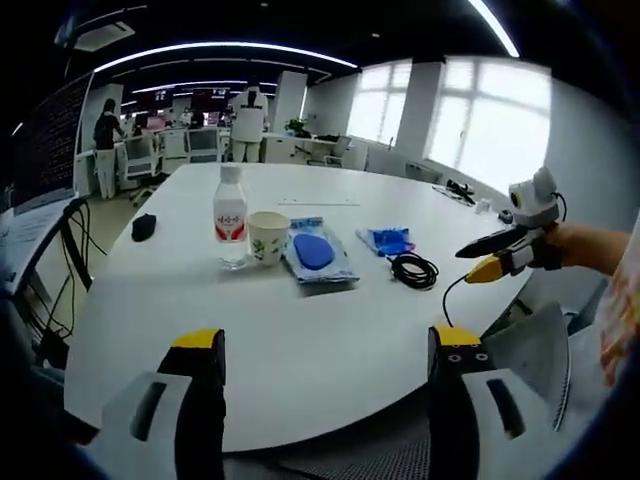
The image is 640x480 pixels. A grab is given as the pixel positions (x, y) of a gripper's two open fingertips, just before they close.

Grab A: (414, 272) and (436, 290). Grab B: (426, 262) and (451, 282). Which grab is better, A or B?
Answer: A

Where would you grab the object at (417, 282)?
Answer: [[411, 270], [439, 292]]

